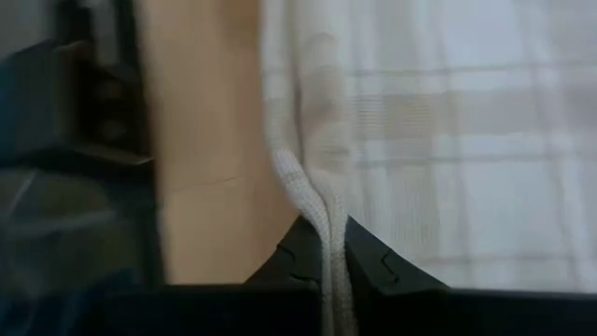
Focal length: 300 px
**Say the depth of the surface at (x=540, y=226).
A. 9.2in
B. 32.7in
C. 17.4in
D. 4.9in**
D

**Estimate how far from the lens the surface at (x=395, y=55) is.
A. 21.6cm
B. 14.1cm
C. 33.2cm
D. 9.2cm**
B

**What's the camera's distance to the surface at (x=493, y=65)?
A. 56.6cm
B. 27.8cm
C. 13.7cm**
C

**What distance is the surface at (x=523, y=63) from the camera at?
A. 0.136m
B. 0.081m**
A

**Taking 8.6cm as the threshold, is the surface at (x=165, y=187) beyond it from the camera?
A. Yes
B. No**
A

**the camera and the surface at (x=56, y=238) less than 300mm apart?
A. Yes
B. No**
A

